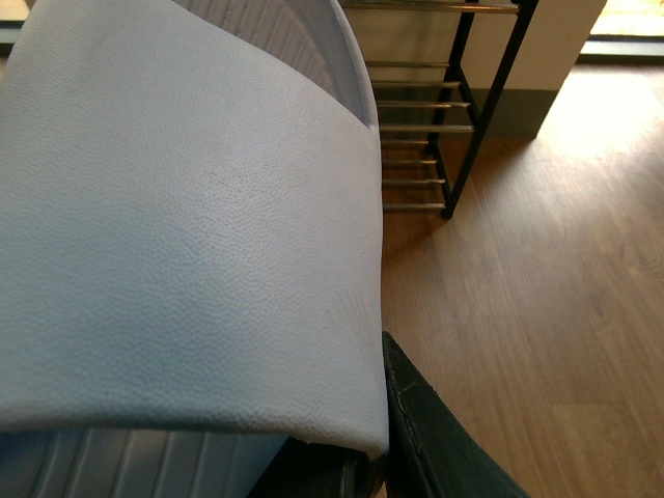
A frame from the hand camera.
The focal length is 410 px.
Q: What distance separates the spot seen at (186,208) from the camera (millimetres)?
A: around 58mm
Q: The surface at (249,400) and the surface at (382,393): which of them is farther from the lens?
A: the surface at (382,393)
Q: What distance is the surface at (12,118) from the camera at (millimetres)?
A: around 60mm
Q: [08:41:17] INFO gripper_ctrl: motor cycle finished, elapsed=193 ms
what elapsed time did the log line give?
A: 193 ms
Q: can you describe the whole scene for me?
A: a big pale piece with a pebbled, leather-like texture fills the left side, curving over a ribbed surface. behind it there's a rack with a dark frame and metal bars, standing near a wall. the floor is brown and wood-look, with bright light falling on it at the upper right.
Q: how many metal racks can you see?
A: there's one metal rack in view.
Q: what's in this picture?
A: a close-up of a pale, leathery-textured strap or flap over a ribbed surface, with a rack and a wood-look floor behind it.
